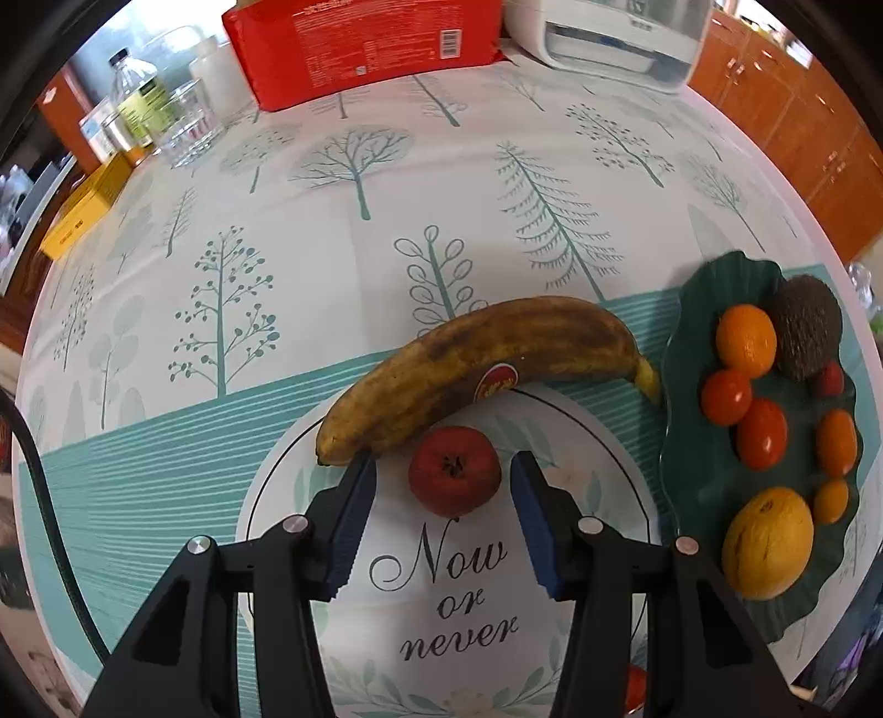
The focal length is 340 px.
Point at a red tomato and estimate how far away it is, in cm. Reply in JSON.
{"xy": [724, 400], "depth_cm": 11.7}
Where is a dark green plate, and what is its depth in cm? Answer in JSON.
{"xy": [706, 482], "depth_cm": 11.9}
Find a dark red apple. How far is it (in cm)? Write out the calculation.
Position in the image: (455, 474)
Edges: (413, 493), (493, 446)
Apparent size = sqrt((493 - 413)^2 + (493 - 446)^2) = 93 px
Physical size: about 3.3 cm
Distance = focal length * physical size / apparent size = 340 * 3.3 / 93 = 12.1 cm
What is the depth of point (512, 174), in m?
0.197
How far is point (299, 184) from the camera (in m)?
0.204
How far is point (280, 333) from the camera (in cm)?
16.4
